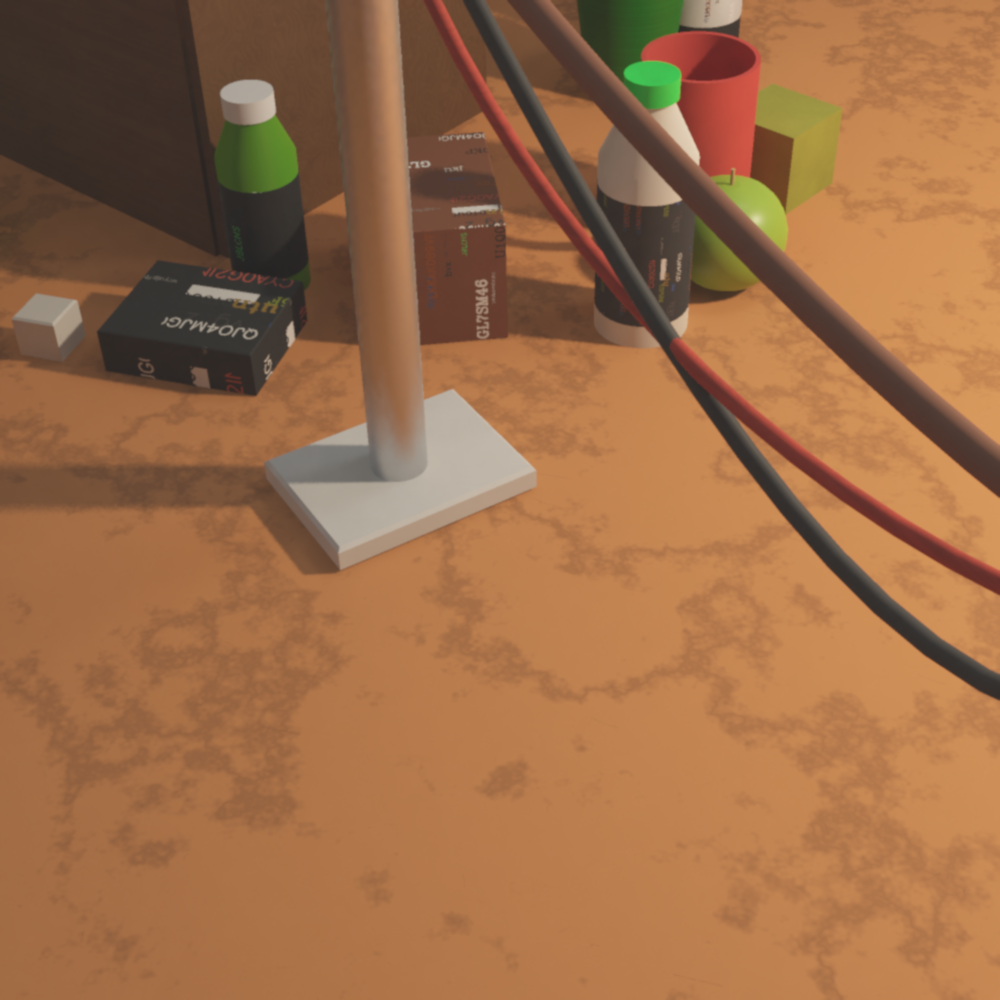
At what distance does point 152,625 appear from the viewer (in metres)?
0.73

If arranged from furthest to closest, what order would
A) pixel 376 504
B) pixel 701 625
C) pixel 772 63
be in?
1. pixel 772 63
2. pixel 376 504
3. pixel 701 625

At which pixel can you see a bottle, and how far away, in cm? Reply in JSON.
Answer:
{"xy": [646, 212], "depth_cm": 83.5}

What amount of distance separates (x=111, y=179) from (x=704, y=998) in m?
0.68

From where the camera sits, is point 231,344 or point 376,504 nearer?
point 376,504

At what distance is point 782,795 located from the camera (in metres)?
0.65

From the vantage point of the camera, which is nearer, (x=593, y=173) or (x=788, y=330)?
(x=788, y=330)

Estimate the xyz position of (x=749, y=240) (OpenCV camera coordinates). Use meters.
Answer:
(0.075, -0.078, 0.459)

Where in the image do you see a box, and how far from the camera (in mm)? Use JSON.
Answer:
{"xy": [457, 239], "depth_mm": 856}

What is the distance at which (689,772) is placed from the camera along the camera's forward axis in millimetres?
657

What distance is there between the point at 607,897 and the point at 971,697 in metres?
0.20

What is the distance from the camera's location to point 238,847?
0.63m

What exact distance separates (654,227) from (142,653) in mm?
358

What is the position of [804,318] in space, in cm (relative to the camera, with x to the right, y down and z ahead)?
(8.8, -5.3, 44.5)

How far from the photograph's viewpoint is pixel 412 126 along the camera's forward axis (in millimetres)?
1068

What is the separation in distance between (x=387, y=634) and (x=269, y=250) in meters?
0.30

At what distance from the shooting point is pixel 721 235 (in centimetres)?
46.6

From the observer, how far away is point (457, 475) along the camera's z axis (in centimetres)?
78.6

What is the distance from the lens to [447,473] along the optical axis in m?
0.79
